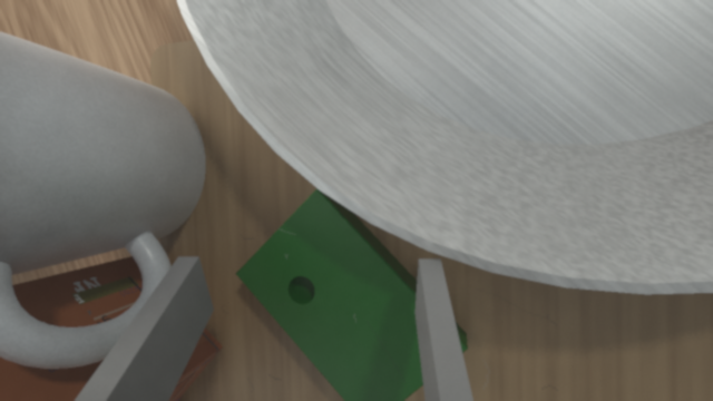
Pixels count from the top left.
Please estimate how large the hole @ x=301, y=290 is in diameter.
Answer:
About 0.4 in.
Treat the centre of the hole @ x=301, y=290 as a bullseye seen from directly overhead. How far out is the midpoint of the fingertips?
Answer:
About 0.6 in.
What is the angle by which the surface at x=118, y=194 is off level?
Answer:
About 89 degrees.
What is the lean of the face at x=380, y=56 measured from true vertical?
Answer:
About 90 degrees.
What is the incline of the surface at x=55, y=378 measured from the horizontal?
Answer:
About 90 degrees.
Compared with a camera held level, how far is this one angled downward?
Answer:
About 76 degrees.
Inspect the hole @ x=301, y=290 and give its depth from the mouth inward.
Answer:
About 0.2 in.
